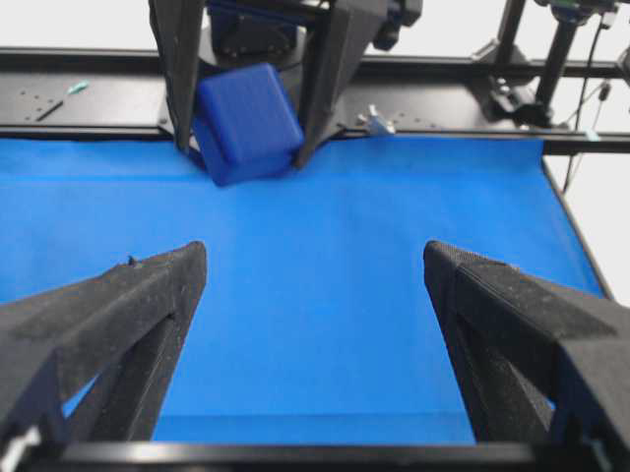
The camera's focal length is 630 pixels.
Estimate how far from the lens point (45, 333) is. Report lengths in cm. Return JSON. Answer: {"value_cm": 9.7}
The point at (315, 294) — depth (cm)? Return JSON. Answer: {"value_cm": 52.1}
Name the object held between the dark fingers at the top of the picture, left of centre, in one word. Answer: Block
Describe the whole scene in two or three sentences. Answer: A broad blue surface fills most of the view, with dark metal rails running along its far edge. Near the top, a dark robotic gripper holds a small blue block between its fingers. Two large dark fingers, apparently those of the gripper carrying the camera, reach in from the lower left and lower right.
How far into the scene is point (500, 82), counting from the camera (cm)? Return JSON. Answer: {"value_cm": 78.6}
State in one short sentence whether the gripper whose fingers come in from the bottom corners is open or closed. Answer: The gripper is open.
